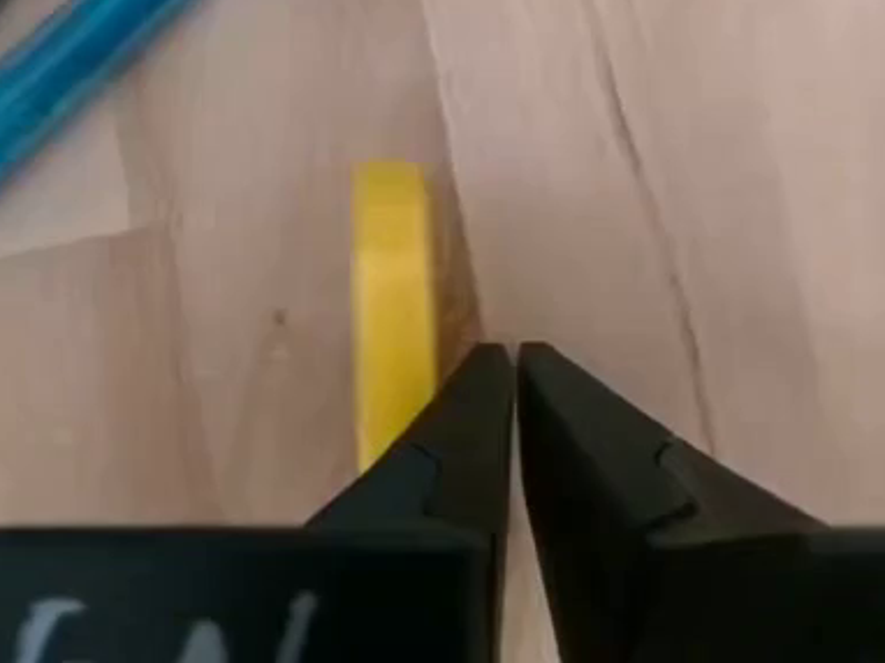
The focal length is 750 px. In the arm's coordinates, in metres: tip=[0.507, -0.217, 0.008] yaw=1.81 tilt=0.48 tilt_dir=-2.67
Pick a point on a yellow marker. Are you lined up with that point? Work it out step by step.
Yellow marker: pixel (392, 281)
Going straight down, the gripper lands at: (519, 381)
Error right in the picture ≈ -0.016 m
Error up in the picture ≈ 0.014 m
Picture right, in the arm's axes = (cos(yaw), sin(yaw)) = (cos(1.81), sin(1.81)) = (-0.237, 0.972)
Picture up, in the arm's axes = (-sin(yaw), cos(yaw)) = (-0.972, -0.237)
Move = error right × picture right + error up × picture up = -0.016 × (-0.237, 0.972) + 0.014 × (-0.972, -0.237) = (-0.010, -0.019) m
Target = tip + move = (0.507, -0.217) + (-0.010, -0.019) = (0.497, -0.236) m
Length of the move = √((-0.010)² + (-0.019)²) = 0.021 m
Lined up (within 0.02 m)? 0.021 ≥ 0.02, so no
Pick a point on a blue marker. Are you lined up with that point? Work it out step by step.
Blue marker: pixel (15, 93)
Going straight down, the gripper lands at: (519, 381)
Error right in the picture ≈ -0.077 m
Error up in the picture ≈ 0.046 m
Picture right, in the arm's axes = (cos(yaw), sin(yaw)) = (cos(1.81), sin(1.81)) = (-0.237, 0.972)
Picture up, in the arm's axes = (-sin(yaw), cos(yaw)) = (-0.972, -0.237)
Move = error right × picture right + error up × picture up = -0.077 × (-0.237, 0.972) + 0.046 × (-0.972, -0.237) = (-0.026, -0.086) m
Target = tip + move = (0.507, -0.217) + (-0.026, -0.086) = (0.481, -0.303) m
Length of the move = √((-0.026)² + (-0.086)²) = 0.090 m
Lined up (within 0.02 m)? 0.090 ≥ 0.02, so no
